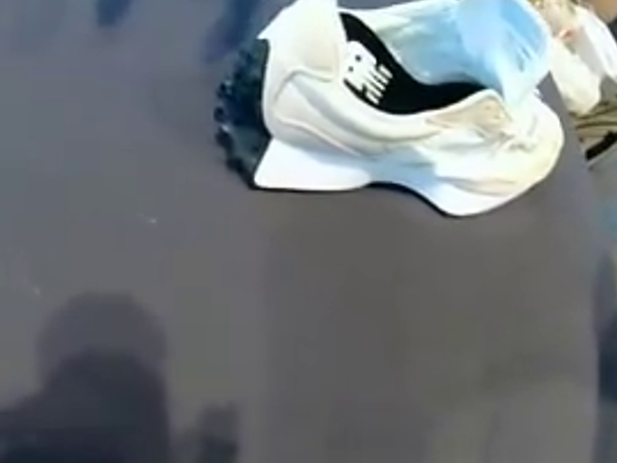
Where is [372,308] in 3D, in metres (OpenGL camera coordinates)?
(0.043, -0.049, -0.314)

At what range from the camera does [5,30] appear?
0.918 ft

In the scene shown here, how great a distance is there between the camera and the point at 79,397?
8.89 inches

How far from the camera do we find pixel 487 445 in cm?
32.2

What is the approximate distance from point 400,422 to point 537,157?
0.738ft

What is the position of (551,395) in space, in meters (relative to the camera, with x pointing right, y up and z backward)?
(0.218, -0.126, -0.364)

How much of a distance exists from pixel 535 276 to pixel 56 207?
1.233 ft

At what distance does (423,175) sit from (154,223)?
176mm

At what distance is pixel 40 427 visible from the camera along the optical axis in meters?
0.212

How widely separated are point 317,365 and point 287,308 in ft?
0.129

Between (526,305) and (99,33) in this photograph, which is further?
(526,305)

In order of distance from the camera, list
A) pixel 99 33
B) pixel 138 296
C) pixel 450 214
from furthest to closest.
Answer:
pixel 450 214, pixel 99 33, pixel 138 296

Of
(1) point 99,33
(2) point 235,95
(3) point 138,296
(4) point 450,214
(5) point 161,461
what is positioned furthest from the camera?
(4) point 450,214

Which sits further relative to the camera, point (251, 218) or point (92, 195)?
point (251, 218)

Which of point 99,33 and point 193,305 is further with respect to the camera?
point 99,33

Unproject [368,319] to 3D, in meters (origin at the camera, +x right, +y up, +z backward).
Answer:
(0.040, -0.055, -0.311)

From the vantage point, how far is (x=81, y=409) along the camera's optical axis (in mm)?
224

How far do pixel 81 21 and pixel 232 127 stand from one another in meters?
0.146

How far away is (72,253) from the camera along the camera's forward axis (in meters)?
0.250

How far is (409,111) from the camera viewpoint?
32.0cm

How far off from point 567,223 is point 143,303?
40.2cm

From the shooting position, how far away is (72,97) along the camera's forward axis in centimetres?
28.1

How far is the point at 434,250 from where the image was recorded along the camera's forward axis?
35.1 centimetres
